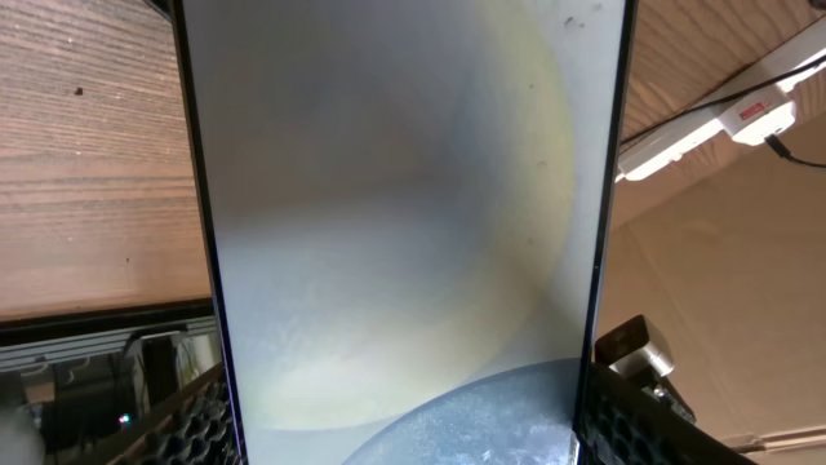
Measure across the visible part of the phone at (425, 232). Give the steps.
Actual size ≈ 6.6 cm
Edges: (204, 232), (605, 232)
Apparent size = 605 - 204 = 401 px
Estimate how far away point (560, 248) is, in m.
0.072
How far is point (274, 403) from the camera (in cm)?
7.7
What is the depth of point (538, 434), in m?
0.083
